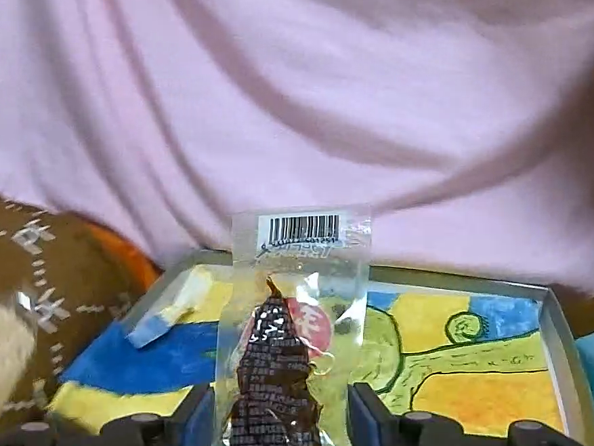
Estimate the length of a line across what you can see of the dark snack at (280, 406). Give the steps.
True size ≈ 2.5 cm
Opposite edges: (232, 406), (320, 406)
Apparent size = 320 − 232 = 88 px
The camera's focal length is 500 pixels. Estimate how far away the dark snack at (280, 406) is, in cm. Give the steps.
Depth = focal length × true size / apparent size = 500 × 2.5 / 88 = 14.2 cm
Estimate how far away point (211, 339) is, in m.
0.425
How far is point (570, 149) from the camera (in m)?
0.436
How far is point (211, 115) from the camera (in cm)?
46.7
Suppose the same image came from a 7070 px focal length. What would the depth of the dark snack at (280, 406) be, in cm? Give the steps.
Depth = focal length × true size / apparent size = 7070 × 2.5 / 88 = 200.9 cm
